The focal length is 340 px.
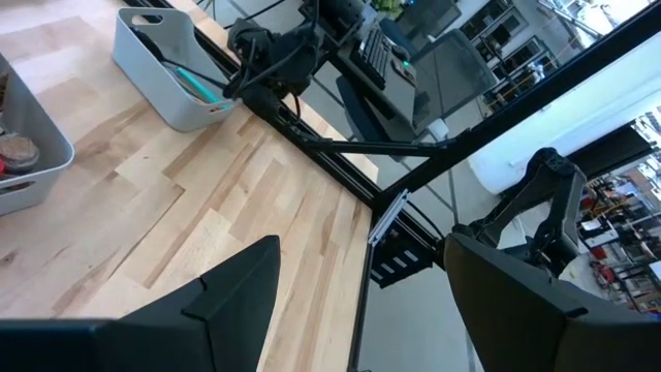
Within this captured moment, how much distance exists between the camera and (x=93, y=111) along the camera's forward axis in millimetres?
474

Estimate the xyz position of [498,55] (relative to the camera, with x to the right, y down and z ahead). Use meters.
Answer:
(2.287, -1.856, 4.604)

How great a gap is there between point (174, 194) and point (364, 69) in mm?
815

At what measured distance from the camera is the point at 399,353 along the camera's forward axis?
1.843 m

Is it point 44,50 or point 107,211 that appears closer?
point 107,211

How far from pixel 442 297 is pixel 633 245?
389.1 cm

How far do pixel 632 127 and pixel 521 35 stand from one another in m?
1.851

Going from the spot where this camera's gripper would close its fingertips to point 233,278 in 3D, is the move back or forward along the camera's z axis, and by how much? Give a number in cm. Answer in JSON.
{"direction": "back", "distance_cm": 3.5}

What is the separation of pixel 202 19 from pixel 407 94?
80.8cm

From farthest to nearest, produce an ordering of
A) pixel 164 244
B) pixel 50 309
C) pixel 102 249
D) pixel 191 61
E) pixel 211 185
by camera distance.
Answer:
pixel 191 61, pixel 211 185, pixel 164 244, pixel 102 249, pixel 50 309

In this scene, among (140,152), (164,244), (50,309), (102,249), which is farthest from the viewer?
(140,152)

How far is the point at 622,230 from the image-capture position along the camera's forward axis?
4571 millimetres

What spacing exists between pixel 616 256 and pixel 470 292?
6.076 meters

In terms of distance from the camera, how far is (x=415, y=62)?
6.732 ft

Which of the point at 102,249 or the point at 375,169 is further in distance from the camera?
the point at 375,169

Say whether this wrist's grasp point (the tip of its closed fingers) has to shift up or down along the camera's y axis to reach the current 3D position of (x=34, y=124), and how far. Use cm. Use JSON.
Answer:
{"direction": "up", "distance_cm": 8.8}

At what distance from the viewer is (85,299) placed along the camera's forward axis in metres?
0.354

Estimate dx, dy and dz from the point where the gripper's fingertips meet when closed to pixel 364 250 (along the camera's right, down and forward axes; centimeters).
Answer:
(5.6, 11.3, 61.4)

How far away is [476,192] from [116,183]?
425.3 centimetres

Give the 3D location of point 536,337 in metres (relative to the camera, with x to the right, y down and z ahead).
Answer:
(0.040, 0.030, 0.066)

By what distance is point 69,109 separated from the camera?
0.451 metres

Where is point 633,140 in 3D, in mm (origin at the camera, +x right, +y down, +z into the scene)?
(3061, -501, 3374)

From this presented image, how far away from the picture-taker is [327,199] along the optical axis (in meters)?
0.735

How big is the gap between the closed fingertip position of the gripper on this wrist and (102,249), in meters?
0.401

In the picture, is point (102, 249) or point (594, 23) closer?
point (102, 249)

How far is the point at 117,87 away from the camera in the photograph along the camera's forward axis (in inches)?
20.51

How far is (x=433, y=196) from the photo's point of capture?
10.658 feet
